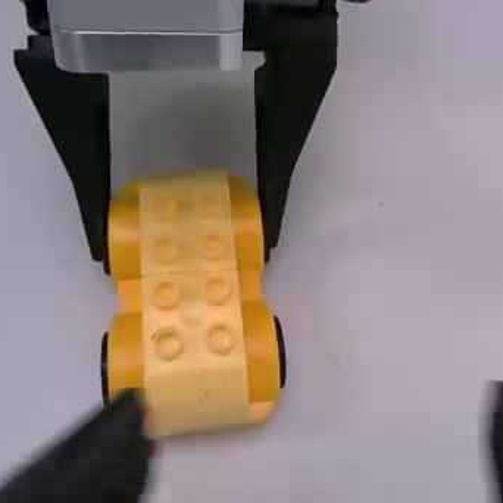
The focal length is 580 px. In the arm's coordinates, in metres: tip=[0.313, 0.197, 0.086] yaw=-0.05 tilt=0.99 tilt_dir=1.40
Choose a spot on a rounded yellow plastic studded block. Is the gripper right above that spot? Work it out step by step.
Rounded yellow plastic studded block: at (193, 340)
Going straight down, the gripper lands at: (258, 484)
Error right in the picture ~ -0.025 m
Error up in the picture ~ 0.039 m
Picture right, in the arm's axes = (cos(yaw), sin(yaw)) = (cos(-0.05), sin(-0.05)) = (0.999, -0.050)
Picture up, in the arm's axes = (-sin(yaw), cos(yaw)) = (0.050, 0.999)
Move = error right * picture right + error up * picture up = -0.025 * (0.999, -0.050) + 0.039 * (0.050, 0.999) = (-0.023, 0.040) m
New position = tip + move = (0.313, 0.197) + (-0.023, 0.040) = (0.290, 0.237) m
Length of the move = sqrt((-0.023)**2 + 0.040**2) = 0.046 m
Lined up (within 0.02 m)? 0.046 >= 0.02, so no
